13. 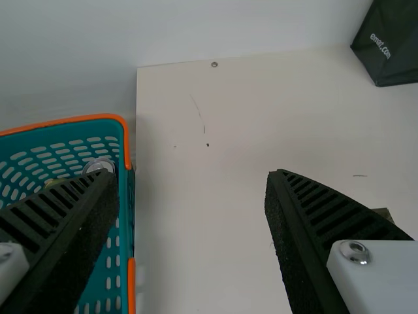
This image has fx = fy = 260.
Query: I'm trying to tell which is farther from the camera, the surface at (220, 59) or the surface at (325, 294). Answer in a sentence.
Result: The surface at (220, 59) sits farther back.
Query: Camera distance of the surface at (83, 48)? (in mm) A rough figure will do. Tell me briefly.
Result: Maybe 499 mm.
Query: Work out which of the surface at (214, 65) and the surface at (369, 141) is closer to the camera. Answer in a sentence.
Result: That's the surface at (369, 141).
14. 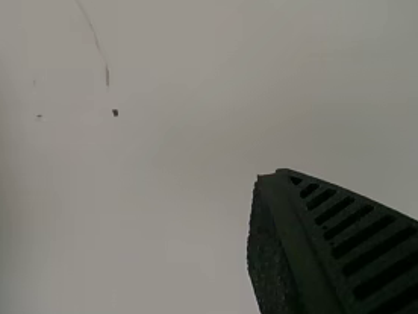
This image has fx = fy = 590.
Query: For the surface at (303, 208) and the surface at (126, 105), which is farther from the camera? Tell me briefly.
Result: Probably the surface at (126, 105).
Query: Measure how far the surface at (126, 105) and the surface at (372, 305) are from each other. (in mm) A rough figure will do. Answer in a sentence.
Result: My estimate is 375 mm.
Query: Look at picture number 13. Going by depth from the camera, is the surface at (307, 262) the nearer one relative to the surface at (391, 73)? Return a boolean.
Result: true
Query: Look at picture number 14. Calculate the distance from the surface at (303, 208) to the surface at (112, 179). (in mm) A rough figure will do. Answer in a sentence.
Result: They're about 321 mm apart.
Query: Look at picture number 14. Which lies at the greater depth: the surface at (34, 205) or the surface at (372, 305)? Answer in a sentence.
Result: The surface at (34, 205) is further.
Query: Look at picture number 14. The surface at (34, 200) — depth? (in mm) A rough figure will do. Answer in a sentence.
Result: It's 402 mm away.
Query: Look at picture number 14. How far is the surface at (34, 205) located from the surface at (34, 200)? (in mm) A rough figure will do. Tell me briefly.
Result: Straight line: 3 mm.
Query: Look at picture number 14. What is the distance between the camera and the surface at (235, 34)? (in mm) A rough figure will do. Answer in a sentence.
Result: That's 488 mm.
